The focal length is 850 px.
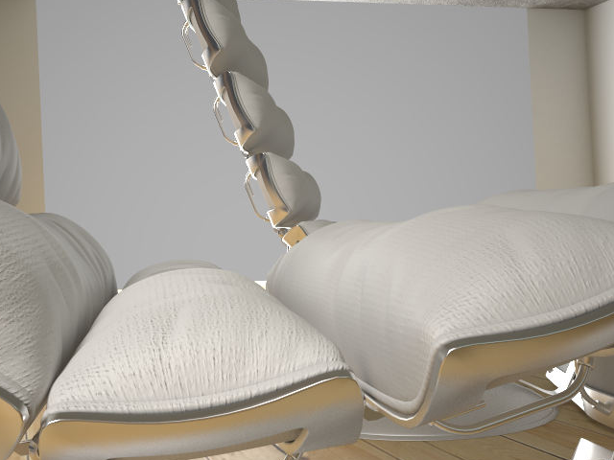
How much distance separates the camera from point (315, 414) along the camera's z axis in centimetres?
33

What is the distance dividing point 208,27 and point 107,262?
2.96 ft

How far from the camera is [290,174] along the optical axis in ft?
5.04

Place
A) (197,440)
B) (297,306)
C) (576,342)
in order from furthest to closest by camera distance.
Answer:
(297,306)
(576,342)
(197,440)

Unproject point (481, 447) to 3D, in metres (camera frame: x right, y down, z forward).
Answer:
(0.29, 0.36, 1.44)

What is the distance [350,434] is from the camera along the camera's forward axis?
358 millimetres

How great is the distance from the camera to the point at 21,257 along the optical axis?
361 mm

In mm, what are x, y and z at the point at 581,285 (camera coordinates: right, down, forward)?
(111, 22, 352)

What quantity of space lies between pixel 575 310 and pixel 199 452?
6.4 inches

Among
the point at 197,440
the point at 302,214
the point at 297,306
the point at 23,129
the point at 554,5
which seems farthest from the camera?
the point at 554,5

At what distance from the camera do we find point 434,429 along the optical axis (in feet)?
4.95

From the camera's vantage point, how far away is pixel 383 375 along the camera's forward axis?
0.43 m

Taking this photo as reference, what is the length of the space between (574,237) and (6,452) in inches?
9.7

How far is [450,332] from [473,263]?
4 centimetres

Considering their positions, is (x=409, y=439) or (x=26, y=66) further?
(x=26, y=66)

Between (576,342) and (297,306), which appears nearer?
(576,342)

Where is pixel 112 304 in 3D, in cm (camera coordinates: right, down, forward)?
(-10, 4, 42)

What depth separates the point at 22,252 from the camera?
1.22 feet

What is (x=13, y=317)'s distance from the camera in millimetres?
326

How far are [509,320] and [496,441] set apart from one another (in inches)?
47.1

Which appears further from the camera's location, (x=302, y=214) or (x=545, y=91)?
(x=545, y=91)

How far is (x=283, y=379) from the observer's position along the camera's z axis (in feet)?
1.07

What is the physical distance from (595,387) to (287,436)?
0.59 metres
